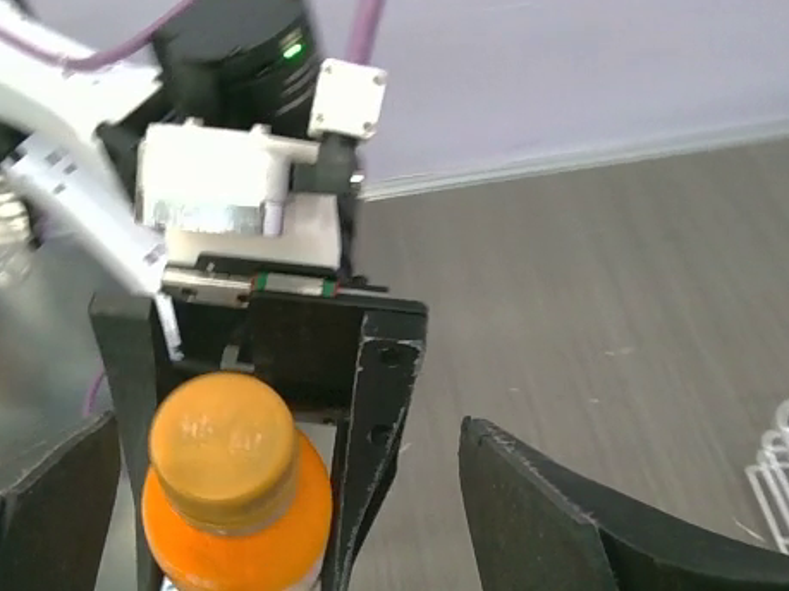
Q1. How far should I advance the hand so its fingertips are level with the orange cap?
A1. 9 mm.

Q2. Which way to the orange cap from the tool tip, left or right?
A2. Left.

